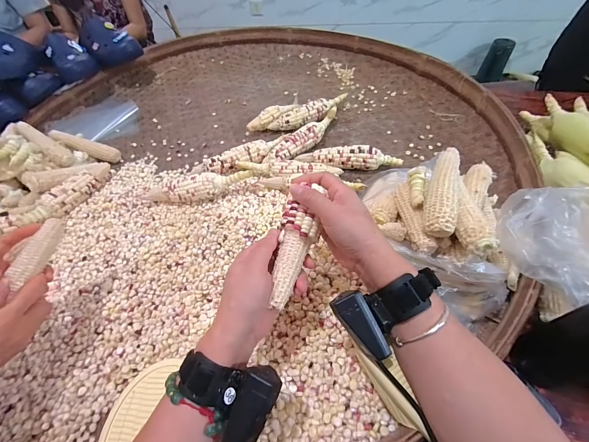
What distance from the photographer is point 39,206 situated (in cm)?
54.4

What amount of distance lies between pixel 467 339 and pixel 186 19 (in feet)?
8.751

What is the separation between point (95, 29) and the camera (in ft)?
2.834

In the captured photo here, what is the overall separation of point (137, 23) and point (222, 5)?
106.1 cm

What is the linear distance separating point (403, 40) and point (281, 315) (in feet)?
7.899

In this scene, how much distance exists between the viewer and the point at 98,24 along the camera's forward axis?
876mm

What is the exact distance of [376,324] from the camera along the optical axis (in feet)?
0.888

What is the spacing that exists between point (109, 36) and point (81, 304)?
0.876 meters

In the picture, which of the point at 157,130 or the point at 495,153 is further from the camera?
the point at 157,130

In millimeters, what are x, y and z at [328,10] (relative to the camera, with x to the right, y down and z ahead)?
(252, -1549, 2019)

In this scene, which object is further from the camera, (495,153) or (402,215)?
(495,153)

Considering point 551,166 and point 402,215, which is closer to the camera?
point 402,215

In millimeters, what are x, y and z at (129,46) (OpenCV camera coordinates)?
(-530, -559, 876)

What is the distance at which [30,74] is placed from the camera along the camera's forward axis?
30.58 inches

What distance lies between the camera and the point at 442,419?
0.243m

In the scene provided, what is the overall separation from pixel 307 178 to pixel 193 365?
23.6cm

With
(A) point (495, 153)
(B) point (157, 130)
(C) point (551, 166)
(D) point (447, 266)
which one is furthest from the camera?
(B) point (157, 130)

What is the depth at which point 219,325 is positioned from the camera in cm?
27.0

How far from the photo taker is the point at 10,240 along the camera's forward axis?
35.9cm

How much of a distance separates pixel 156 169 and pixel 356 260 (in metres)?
0.584

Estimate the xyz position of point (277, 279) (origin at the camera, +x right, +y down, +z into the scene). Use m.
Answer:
(-0.019, 0.064, 0.302)

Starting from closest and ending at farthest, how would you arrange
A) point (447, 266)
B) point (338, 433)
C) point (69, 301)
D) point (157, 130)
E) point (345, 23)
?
point (338, 433)
point (447, 266)
point (69, 301)
point (157, 130)
point (345, 23)

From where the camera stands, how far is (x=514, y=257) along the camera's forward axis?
0.366 metres
